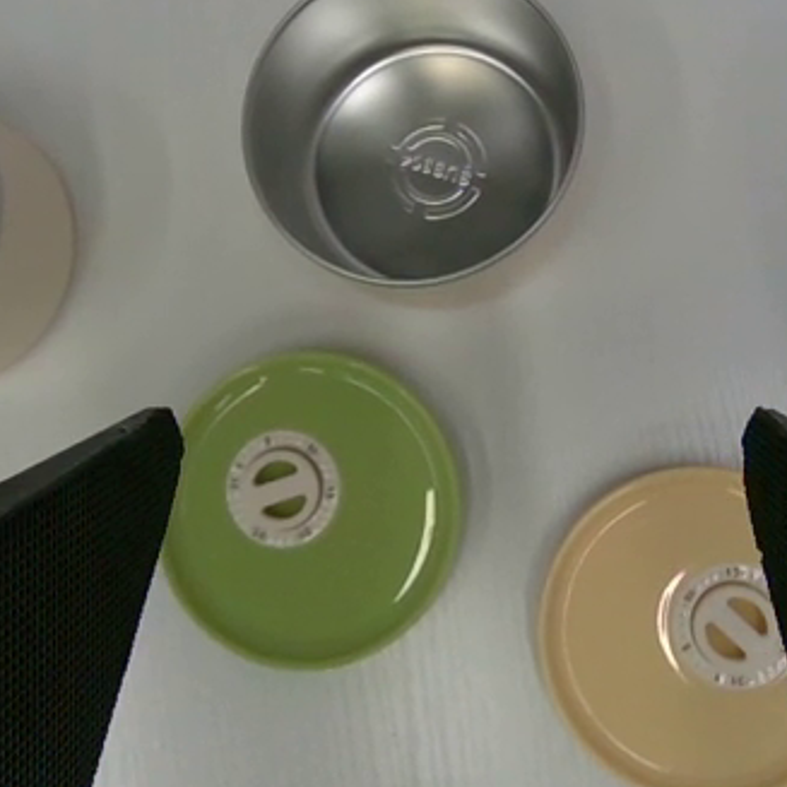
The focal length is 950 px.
[request] Can you tell me which way the gripper should slide sideways to line up with the tan lid located at 660,643?
[reply] right
[request] Quick one: in the image, is the tan lid located at 660,643 right of the green lid located at 314,530 or left of it?
[reply] right
[request] Will the fingertips stop short of the green lid located at 314,530 if the gripper is pushed forward 6.3 inches?
[reply] no
